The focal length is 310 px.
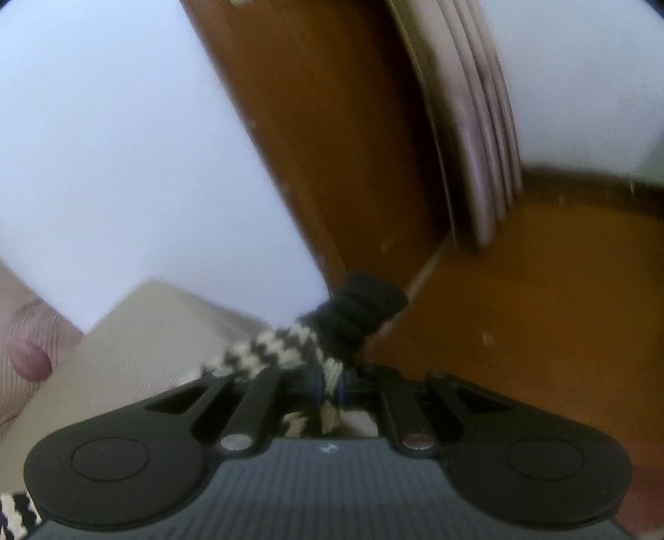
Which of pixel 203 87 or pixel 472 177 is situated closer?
pixel 203 87

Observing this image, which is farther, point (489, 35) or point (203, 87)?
point (489, 35)

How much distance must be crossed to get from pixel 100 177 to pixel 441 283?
0.83m

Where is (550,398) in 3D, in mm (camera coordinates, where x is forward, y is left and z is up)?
(466, -444, -244)

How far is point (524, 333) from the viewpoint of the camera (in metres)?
0.60

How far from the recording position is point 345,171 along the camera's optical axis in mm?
613

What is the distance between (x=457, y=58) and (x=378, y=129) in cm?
29.0

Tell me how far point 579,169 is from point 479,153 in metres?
0.50

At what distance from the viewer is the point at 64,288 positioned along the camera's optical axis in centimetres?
31.6

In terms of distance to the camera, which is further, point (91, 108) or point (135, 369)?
point (91, 108)

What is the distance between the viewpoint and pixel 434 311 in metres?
0.77

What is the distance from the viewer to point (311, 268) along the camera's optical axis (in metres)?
0.62

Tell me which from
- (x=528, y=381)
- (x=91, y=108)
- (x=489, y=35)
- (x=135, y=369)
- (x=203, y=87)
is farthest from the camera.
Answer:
(x=489, y=35)

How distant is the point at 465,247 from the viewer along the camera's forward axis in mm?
904

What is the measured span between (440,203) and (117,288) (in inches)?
33.33

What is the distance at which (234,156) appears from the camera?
0.46 metres

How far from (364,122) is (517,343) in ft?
1.97

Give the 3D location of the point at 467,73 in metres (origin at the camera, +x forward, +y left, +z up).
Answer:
(0.607, -0.355, 0.520)

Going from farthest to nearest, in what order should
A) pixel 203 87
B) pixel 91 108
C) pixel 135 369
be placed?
pixel 203 87
pixel 91 108
pixel 135 369

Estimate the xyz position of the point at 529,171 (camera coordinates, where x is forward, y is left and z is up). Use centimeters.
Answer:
(91.0, -73.6, 38.5)

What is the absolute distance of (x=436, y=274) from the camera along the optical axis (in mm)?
866

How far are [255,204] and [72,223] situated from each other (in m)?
0.30

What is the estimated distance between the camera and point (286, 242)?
572mm
